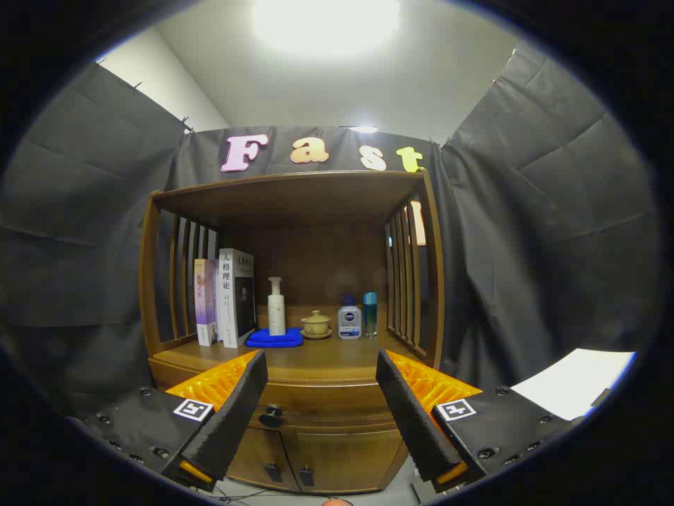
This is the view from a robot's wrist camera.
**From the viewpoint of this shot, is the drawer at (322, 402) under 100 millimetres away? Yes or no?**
No.

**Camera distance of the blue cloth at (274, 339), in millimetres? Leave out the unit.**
505

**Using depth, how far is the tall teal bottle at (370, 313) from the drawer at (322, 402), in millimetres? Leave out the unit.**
327

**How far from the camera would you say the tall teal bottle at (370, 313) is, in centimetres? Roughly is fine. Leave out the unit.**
59

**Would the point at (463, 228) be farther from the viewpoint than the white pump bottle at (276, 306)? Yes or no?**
Yes.

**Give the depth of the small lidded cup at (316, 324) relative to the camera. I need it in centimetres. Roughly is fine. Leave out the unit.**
57

